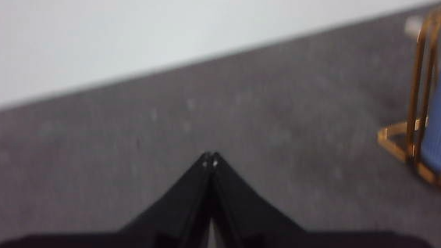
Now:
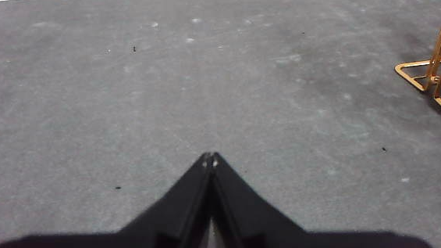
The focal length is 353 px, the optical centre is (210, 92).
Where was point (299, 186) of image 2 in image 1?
out of view
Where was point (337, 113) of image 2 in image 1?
[329, 192]
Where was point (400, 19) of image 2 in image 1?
[376, 81]
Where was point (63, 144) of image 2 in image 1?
out of view
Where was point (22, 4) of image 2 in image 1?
[29, 107]
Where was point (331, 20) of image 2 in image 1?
[313, 89]
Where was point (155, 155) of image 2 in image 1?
out of view
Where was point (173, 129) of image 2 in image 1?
hidden
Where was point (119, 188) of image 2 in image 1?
out of view
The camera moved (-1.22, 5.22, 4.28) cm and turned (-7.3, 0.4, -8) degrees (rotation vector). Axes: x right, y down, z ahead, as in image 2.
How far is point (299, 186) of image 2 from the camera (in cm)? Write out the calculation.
Match in image 1: out of view, so can't triangulate
Depth by eye: about 26.7 cm
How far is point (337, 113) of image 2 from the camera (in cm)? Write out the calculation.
Match in image 1: (329, 192)
Lens distortion: small
With the camera's turn undone = (329, 192) rotated by (7.3, -0.4, 8) degrees = (311, 160)
Disparity in y = 160 - 113 = 47 px
Pixels from centre = 160 - 92 = 68 px
Depth = (focal length * move down - pixels from centre * move ahead) / disparity = (353 * 5.22 - 68 * 4.28) / 47 = (1842.66 - 291.04) / 47 = 1551.62 / 47 = 33.0 cm
